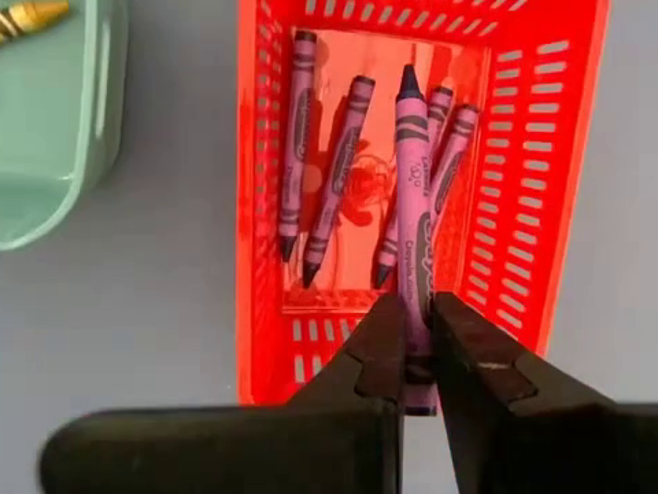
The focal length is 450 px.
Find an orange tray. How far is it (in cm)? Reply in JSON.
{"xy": [510, 50], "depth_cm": 17.8}
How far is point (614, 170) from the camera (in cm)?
22.1
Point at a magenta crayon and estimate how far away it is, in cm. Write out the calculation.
Pixel: (362, 84)
Edges: (304, 285), (365, 77)
Span in pixels = √((365 - 304)² + (285 - 77)²) = 217 px
True span ≈ 9.1 cm
Depth = focal length · true span / span in pixels = 450 · 9.1 / 217 = 18.9 cm
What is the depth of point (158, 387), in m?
0.201
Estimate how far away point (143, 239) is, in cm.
18.4
